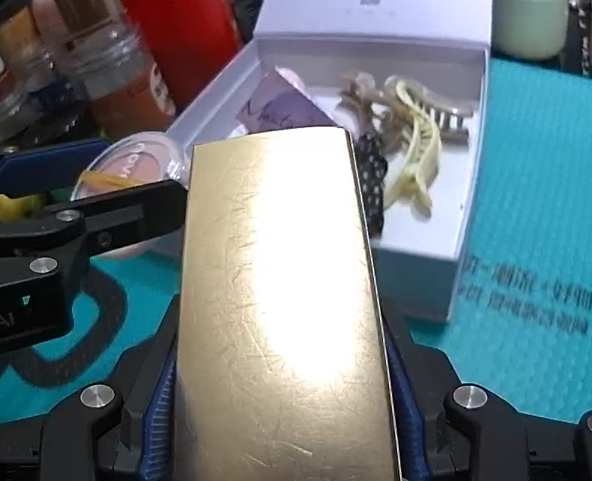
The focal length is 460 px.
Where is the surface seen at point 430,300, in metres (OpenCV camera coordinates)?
(0.075, 0.034, 0.249)

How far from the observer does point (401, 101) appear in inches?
13.25

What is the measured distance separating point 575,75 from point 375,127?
22.2 cm

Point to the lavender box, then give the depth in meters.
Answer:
(433, 273), 0.232 meters

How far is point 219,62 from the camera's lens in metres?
0.425

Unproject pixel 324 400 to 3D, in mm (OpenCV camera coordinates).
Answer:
(6, 32, 89)

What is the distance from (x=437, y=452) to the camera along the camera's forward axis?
0.232ft

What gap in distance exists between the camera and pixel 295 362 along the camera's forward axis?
94 mm

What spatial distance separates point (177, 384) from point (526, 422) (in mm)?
71

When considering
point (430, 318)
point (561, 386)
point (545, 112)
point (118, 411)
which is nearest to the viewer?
point (118, 411)

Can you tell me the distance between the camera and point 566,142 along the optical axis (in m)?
0.327

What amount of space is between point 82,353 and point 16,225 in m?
0.206

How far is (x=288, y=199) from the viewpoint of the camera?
11.5 centimetres

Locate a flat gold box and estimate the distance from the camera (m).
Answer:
[287,311], 0.100 m

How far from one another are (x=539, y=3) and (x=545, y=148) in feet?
0.536

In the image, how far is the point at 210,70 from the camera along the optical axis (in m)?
0.426

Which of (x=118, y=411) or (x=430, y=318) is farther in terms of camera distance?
(x=430, y=318)

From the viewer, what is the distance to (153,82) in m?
0.390

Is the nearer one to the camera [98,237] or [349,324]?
[349,324]
